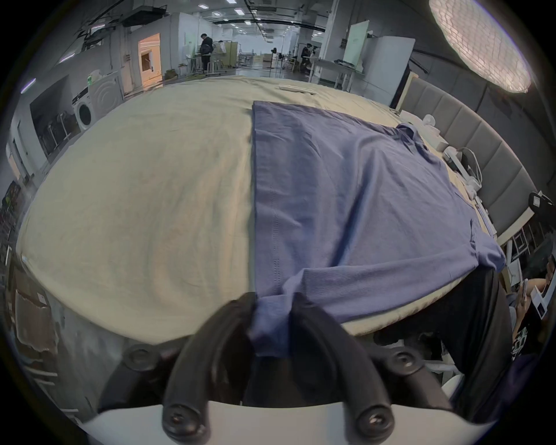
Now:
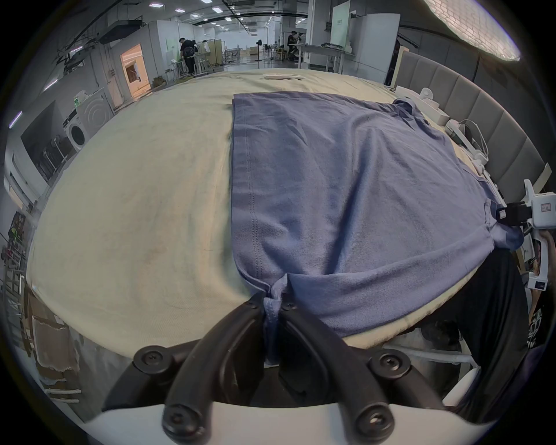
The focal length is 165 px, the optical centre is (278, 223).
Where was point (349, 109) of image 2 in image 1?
[356, 130]
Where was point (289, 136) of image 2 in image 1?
[304, 147]
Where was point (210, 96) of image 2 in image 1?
[229, 98]
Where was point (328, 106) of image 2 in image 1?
[338, 124]
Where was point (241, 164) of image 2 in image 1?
[262, 166]
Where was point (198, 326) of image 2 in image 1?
[217, 305]
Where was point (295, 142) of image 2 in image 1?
[310, 153]
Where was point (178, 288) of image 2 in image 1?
[199, 268]
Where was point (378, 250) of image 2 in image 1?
[375, 250]
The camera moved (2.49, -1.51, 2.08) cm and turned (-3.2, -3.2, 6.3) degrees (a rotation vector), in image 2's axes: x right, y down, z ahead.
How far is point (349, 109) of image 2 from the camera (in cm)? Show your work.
Same point in image 1: (356, 130)
Lens distortion: too large to triangulate
Depth ≈ 29.2 cm
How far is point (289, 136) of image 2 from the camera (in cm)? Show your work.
Same point in image 1: (304, 147)
Lens distortion: too large to triangulate
Depth ≈ 20.3 cm
